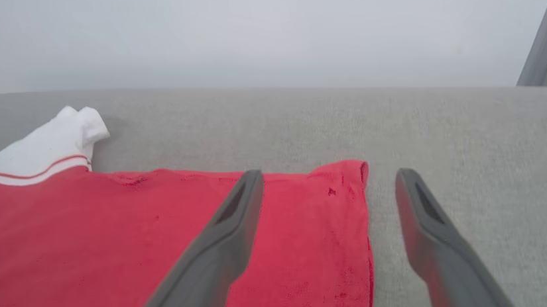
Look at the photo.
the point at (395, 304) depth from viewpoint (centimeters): 21.6
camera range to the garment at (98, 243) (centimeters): 29.7
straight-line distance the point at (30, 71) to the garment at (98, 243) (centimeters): 54.8
